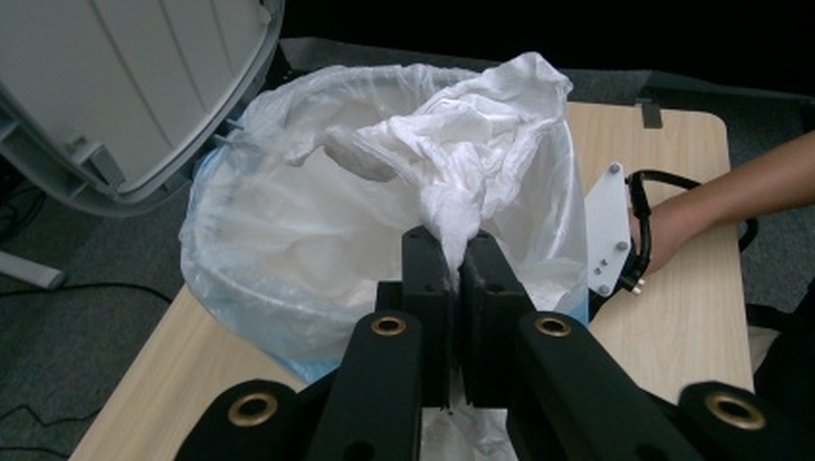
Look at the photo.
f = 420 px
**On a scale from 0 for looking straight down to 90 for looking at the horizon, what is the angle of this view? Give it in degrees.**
34

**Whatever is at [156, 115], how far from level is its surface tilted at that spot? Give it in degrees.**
74

